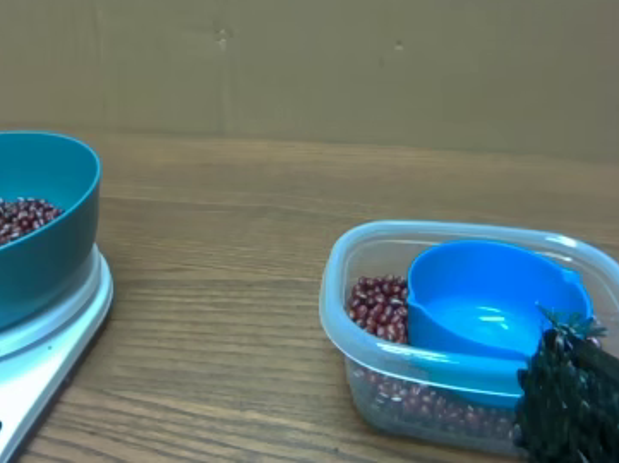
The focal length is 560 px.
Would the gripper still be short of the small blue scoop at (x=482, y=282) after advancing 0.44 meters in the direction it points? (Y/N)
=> N.
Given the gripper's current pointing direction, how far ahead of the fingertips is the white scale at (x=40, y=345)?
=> Approx. 0.172 meters.
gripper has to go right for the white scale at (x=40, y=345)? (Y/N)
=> N.
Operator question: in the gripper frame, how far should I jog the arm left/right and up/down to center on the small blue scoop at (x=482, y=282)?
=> 0.123 meters to the right; 0.126 meters down.
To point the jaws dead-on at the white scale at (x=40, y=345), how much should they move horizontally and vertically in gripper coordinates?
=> 0.130 meters to the left; 0.164 meters down.
